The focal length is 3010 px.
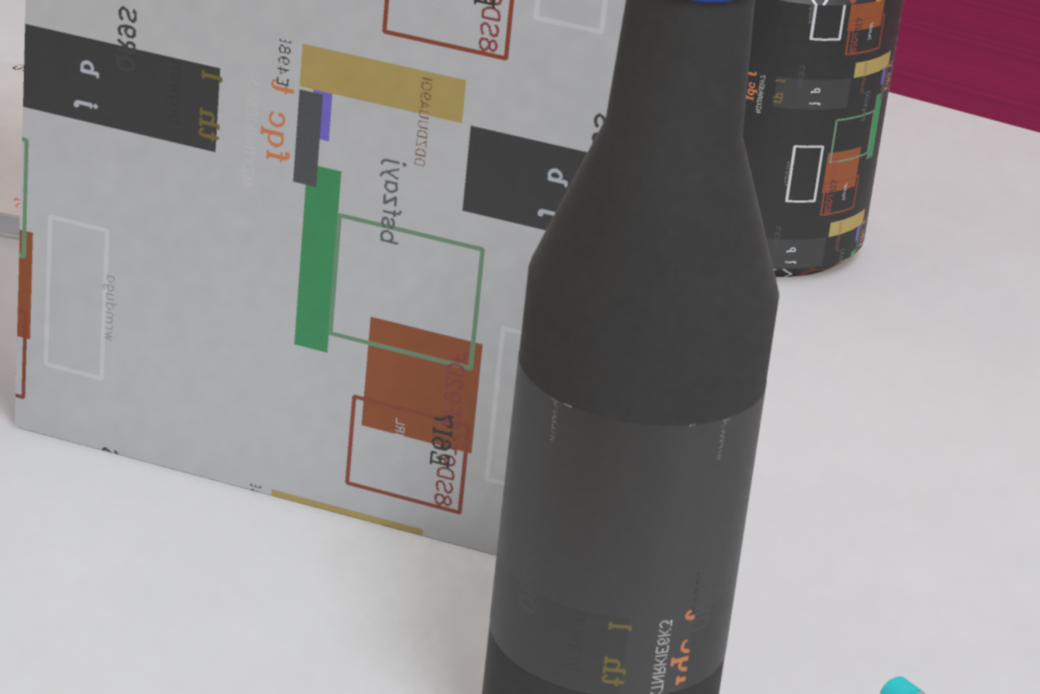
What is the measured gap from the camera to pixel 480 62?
31.57 inches

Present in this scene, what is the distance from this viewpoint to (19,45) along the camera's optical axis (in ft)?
3.86

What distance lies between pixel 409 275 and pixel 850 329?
0.23 meters

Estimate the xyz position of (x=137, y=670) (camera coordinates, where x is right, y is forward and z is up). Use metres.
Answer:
(-0.101, 0.794, -0.085)

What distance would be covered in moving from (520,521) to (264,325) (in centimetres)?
15.8

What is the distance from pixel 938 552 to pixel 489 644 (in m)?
0.19

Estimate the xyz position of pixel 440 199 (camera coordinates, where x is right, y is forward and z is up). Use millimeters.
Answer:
(-22, 822, 40)

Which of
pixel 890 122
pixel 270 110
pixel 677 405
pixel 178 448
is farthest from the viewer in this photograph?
pixel 890 122

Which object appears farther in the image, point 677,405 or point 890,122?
point 890,122

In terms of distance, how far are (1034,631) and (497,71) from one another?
0.22 m

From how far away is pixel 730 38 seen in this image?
675 millimetres

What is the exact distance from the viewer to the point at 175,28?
2.720 ft

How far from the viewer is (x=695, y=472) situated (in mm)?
707

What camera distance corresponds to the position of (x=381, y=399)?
85.5 cm

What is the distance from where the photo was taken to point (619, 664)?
727mm

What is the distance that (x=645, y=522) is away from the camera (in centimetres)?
71.0

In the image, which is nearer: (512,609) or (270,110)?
(512,609)

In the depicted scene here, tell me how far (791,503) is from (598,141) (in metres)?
0.24

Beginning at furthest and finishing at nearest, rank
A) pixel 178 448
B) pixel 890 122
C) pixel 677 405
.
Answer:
pixel 890 122, pixel 178 448, pixel 677 405

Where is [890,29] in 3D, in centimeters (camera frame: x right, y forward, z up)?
(12.6, 102.3, 10.8)

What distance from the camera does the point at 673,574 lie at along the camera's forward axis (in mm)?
718

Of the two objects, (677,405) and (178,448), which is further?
(178,448)

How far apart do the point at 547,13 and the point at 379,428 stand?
0.14 meters
